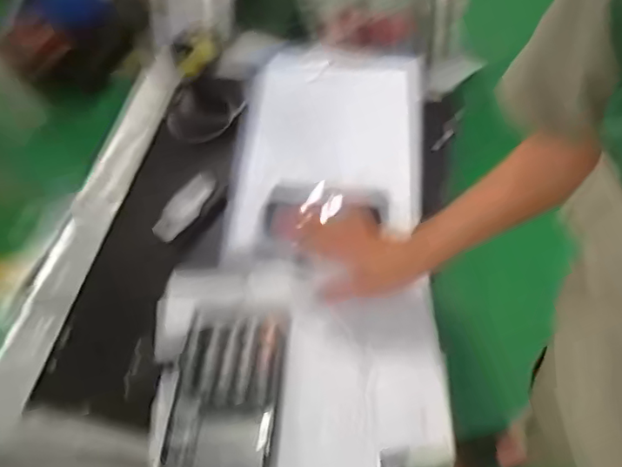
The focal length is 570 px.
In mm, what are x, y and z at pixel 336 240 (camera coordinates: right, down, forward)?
(29, 8, 597)

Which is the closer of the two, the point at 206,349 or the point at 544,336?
the point at 206,349

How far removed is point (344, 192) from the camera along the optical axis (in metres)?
0.698

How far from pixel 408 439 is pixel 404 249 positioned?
0.207m

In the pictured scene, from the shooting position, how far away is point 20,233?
188.3 cm

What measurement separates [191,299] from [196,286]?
0.017m

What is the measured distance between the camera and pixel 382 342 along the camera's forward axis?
63.2 centimetres

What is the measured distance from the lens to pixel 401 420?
620mm

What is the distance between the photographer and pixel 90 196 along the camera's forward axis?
1458 millimetres

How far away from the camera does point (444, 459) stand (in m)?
0.611

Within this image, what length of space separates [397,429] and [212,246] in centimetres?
31.1

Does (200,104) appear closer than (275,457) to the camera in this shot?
No

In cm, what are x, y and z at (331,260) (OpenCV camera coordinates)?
(2.3, 2.7, 58.4)

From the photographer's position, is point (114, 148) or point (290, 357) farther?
point (114, 148)

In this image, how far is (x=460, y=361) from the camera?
83.1cm

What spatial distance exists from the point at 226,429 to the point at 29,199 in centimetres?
143.0

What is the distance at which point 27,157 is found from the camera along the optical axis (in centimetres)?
168.8

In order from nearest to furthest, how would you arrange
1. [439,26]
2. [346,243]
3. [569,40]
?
[569,40] → [346,243] → [439,26]

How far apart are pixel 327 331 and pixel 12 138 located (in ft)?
4.313

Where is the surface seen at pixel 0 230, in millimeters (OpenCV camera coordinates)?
(-898, -15, 1847)

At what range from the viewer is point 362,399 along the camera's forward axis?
2.067 ft

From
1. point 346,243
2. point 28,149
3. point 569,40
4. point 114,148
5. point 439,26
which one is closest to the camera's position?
point 569,40

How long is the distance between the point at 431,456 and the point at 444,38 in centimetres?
109.5
